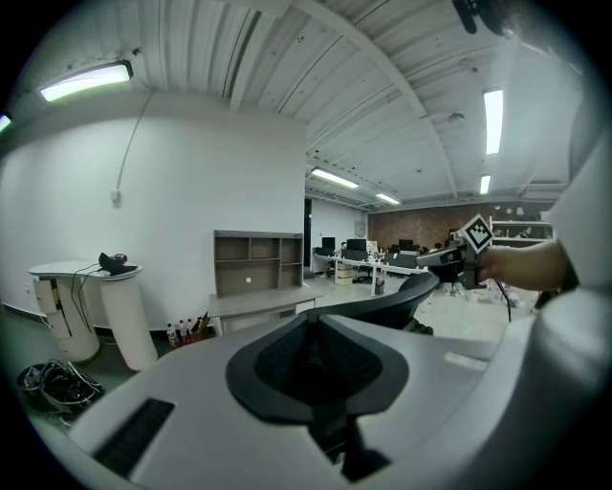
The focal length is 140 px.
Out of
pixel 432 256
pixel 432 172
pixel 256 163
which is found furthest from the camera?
pixel 432 172

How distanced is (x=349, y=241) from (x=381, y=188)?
2121 mm

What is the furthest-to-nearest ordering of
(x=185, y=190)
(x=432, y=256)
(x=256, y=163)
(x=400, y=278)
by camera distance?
(x=400, y=278) > (x=256, y=163) > (x=185, y=190) > (x=432, y=256)

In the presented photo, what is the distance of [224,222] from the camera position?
129.6 centimetres

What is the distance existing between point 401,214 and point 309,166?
4116 mm

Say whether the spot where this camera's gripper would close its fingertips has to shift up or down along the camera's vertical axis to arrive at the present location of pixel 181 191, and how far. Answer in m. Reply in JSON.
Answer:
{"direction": "up", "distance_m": 0.549}

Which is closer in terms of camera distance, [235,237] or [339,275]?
[235,237]

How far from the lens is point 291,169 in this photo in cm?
166.0

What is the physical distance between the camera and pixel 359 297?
3116 mm

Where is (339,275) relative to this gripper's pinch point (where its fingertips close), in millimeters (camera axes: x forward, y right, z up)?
(3888, 911, -808)

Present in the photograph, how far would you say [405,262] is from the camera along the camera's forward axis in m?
2.446

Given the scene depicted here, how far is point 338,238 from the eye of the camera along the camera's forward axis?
17.654ft

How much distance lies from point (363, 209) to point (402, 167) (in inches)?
114.17

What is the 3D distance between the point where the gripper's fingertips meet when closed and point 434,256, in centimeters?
32.9

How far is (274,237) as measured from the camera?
58.98 inches

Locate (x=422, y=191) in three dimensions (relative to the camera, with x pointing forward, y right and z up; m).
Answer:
(3.767, 3.672, 1.702)

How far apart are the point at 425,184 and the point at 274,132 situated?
161.71 inches

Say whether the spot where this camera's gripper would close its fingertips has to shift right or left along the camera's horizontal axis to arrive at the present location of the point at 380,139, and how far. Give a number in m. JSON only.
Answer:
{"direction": "right", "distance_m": 1.156}

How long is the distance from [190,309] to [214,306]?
16.25 inches

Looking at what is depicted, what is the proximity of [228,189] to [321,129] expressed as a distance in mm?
1729

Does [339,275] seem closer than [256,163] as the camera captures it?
No

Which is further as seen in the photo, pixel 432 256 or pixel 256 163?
pixel 256 163

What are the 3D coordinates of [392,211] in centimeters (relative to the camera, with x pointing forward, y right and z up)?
(513.5, 333.9, 129.6)

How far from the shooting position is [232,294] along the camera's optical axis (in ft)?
4.276

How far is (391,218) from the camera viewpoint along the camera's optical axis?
515.8 cm

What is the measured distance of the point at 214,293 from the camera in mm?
1249

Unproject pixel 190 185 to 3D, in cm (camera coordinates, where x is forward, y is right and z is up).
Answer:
(109.5, -110.9, 56.8)
